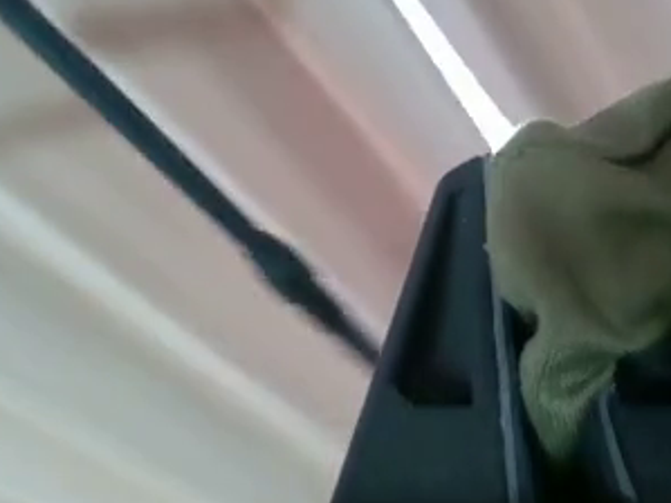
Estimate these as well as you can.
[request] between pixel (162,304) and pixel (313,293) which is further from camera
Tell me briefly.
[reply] Looks like pixel (162,304).
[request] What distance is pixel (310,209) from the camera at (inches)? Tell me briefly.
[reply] About 28.0 inches from the camera.
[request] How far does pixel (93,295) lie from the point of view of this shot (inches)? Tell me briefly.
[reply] Somewhere near 32.1 inches.
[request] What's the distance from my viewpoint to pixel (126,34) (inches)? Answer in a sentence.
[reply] The depth is 23.4 inches.
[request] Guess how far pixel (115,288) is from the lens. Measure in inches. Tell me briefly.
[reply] Looks like 30.5 inches.
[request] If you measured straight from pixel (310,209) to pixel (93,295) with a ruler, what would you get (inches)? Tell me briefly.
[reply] About 10.4 inches, straight-line.
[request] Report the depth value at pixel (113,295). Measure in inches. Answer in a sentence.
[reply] I'd say 31.3 inches.
